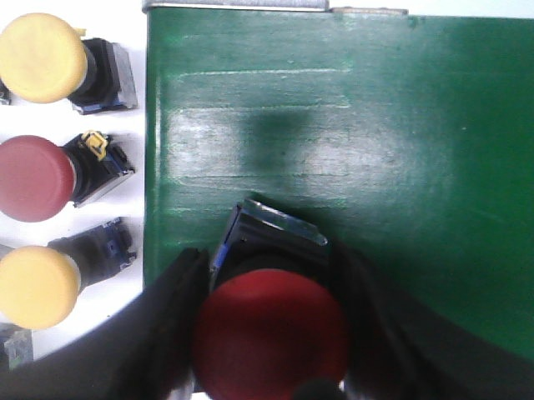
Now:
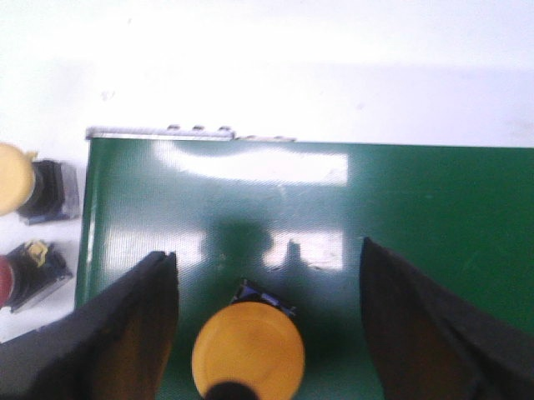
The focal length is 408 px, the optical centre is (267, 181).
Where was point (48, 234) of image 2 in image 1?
[105, 125]
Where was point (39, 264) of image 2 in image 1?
[100, 157]
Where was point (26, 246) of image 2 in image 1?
[83, 137]
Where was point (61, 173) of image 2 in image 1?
[114, 55]
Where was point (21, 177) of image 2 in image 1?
[70, 56]
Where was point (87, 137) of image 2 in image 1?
[145, 8]
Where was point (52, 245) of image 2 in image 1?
[111, 137]
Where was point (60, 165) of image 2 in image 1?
[112, 45]
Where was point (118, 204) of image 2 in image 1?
[185, 93]
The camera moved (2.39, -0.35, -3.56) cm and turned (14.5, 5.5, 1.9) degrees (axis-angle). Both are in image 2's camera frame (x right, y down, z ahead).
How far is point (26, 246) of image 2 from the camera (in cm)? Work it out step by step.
Match in image 1: (83, 137)
Lens distortion: small
With the camera's turn undone = (83, 137) rotated by (-14.5, -5.5, -1.9) degrees = (32, 249)
Parallax in x = 32 − 26 = 6 px, too small to triangulate
Depth by eye ≈ 24.2 cm
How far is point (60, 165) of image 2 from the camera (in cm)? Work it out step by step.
Match in image 1: (112, 45)
Lens distortion: small
With the camera's turn undone = (112, 45) rotated by (-14.5, -5.5, -1.9) degrees = (71, 155)
Parallax in x = 71 − 60 = 11 px
Pixels from centre = 71 − 267 = -196 px
Depth = (focal length × move right − pixels from centre × move ahead) ÷ parallax = (408 × 2.39 − (-196) × (-3.56)) ÷ 11 = (975.12 − 697.76) ÷ 11 = 277.36 ÷ 11 = 25.2 cm
